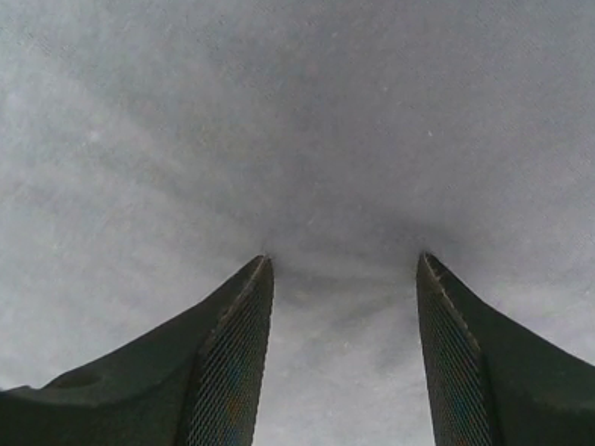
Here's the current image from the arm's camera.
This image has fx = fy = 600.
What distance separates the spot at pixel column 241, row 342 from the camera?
About 11cm
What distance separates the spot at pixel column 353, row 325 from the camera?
About 17cm
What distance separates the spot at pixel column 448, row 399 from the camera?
About 10cm
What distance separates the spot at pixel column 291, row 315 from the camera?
About 17cm
